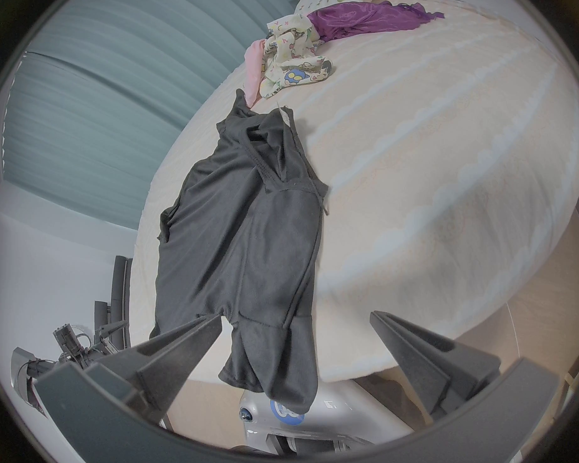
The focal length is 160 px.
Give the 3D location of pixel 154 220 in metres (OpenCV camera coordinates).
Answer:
(-0.596, -0.052, 0.593)

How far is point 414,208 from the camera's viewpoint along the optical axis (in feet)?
0.343

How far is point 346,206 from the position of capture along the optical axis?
13.8 centimetres

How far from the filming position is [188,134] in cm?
73.0

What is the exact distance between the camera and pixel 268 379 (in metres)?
0.116

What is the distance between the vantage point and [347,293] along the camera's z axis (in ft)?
0.385

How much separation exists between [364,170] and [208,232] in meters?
0.238

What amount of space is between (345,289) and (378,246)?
42 millimetres

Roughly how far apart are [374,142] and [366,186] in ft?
0.168

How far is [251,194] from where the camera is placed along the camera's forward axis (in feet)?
0.690

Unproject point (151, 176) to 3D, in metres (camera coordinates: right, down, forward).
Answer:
(-1.578, -0.633, 1.467)

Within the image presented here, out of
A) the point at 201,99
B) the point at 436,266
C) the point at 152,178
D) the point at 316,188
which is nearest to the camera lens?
the point at 436,266

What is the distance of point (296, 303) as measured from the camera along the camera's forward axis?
0.416ft

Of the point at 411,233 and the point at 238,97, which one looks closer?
the point at 411,233

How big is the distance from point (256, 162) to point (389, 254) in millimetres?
179

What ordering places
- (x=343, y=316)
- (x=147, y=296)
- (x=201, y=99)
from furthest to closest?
1. (x=201, y=99)
2. (x=147, y=296)
3. (x=343, y=316)

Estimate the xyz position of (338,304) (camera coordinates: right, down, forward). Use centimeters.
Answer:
(3.9, 5.7, 11.9)

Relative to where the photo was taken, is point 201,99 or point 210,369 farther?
point 201,99

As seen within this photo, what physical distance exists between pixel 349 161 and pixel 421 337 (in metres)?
0.150

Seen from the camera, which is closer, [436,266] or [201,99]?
[436,266]

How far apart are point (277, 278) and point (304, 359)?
0.249 ft

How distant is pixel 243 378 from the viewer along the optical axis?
5.20 inches

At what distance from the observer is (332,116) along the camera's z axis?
177 millimetres
